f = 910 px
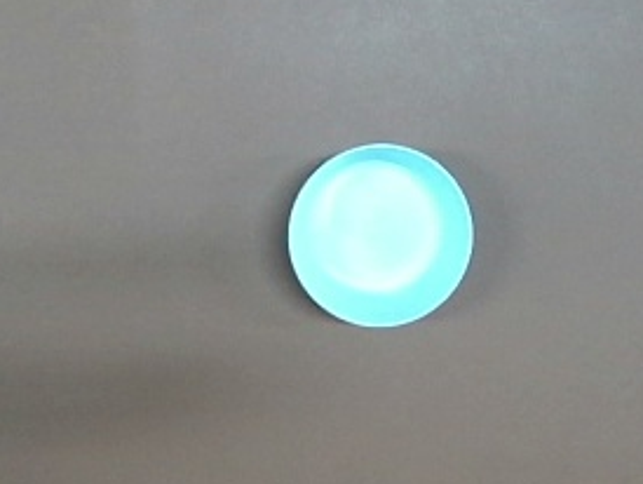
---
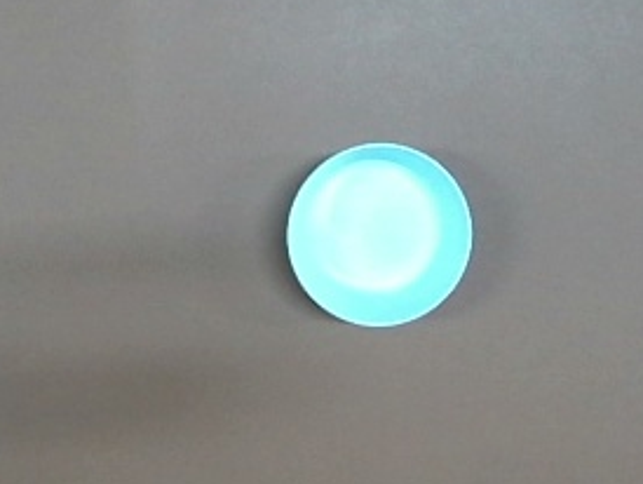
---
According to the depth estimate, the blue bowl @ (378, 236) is 62.3 centimeters from the camera.
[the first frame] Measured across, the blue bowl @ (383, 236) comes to 12.4 centimeters.
